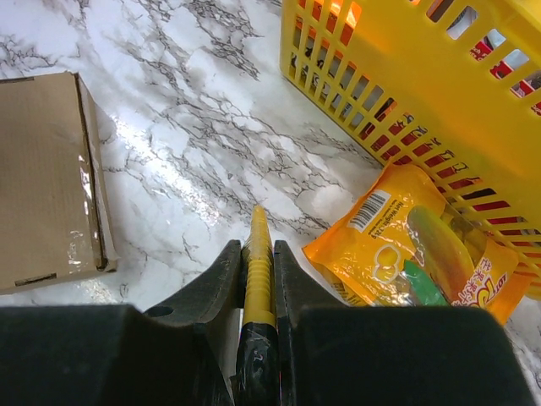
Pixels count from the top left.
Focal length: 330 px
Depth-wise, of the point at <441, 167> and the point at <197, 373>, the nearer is the point at <197, 373>.
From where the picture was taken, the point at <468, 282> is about 283 mm away.
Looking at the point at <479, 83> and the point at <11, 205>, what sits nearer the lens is the point at <479, 83>.
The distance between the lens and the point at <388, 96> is 268 mm.
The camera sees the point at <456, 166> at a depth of 274 mm.
